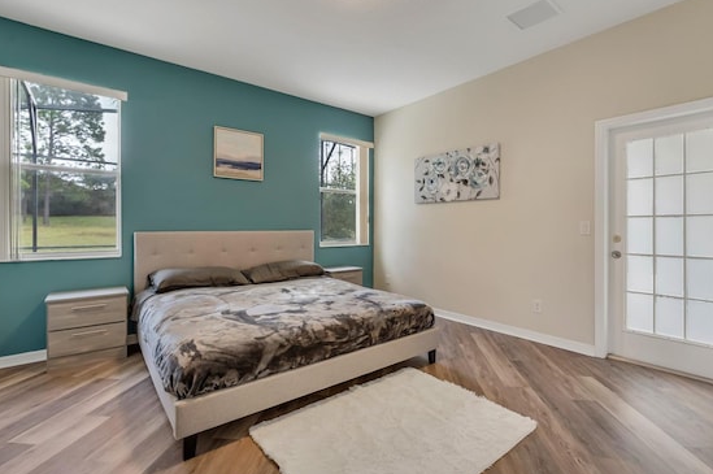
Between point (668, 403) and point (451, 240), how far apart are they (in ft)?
7.70

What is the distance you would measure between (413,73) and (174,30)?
228 cm

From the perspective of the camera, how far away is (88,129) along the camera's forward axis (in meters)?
3.08

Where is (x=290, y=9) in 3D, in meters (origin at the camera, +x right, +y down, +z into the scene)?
(-0.50, -1.72, 2.48)

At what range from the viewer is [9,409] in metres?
2.10

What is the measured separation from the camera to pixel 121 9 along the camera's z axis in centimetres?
252

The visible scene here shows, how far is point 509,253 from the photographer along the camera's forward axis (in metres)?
3.50

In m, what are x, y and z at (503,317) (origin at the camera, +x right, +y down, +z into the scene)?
(1.58, 0.86, 3.57)

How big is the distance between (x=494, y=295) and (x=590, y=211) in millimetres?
1275

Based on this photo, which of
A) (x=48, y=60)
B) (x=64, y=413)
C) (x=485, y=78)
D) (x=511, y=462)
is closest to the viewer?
(x=511, y=462)

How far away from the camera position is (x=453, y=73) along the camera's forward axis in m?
3.56

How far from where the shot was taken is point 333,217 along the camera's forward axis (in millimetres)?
4802

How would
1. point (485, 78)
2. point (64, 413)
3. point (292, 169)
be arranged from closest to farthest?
point (64, 413)
point (485, 78)
point (292, 169)

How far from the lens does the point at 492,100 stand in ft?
11.6

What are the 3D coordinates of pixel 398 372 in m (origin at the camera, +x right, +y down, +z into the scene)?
(0.32, 1.03, 2.59)

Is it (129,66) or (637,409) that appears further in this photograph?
(129,66)

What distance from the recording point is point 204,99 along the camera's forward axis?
3.60m

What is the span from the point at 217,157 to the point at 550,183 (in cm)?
346

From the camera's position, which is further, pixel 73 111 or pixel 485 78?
pixel 485 78

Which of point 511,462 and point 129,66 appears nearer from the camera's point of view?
point 511,462

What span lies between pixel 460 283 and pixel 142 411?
10.6ft

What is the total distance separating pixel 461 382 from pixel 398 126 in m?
3.48

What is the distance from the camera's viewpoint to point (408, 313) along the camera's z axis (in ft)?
8.51
